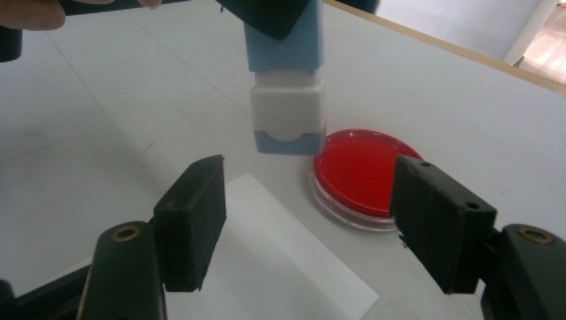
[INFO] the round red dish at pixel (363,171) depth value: 18.4 cm
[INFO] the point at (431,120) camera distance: 25.5 cm
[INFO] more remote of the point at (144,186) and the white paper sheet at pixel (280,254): the point at (144,186)
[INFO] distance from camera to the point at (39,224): 15.4 cm
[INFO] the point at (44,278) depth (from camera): 13.5 cm
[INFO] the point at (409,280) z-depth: 14.7 cm
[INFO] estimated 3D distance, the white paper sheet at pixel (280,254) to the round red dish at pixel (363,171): 7.4 cm
